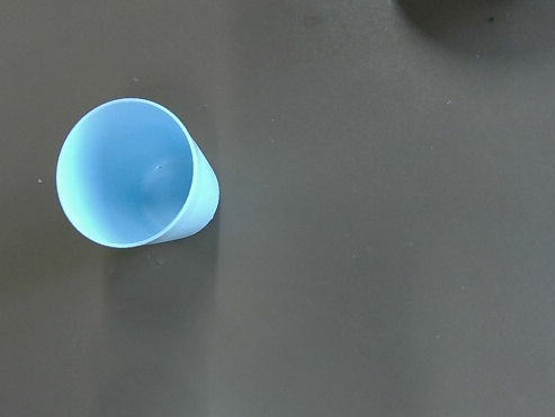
Give me the depth of the spot at 485,50.
It's roughly 325 mm from the lens.

Tell me the distance from the camera to the spot at 134,370.
333 mm or so.

From where this photo was taken, how far away is the spot at 294,19?
Around 347 mm.

Depth to the spot at 294,227, please.
Depth: 329 mm.

How distant is the spot at 276,371 from the spot at 134,370?
Looks like 93 mm.

Depth to the spot at 75,364, please.
The spot at 75,364 sits about 339 mm away.

Camera-to-spot at 276,371 range?
It's about 319 mm away.

The spot at 336,161 closer than 600 mm to the lens? (yes/no)
Yes

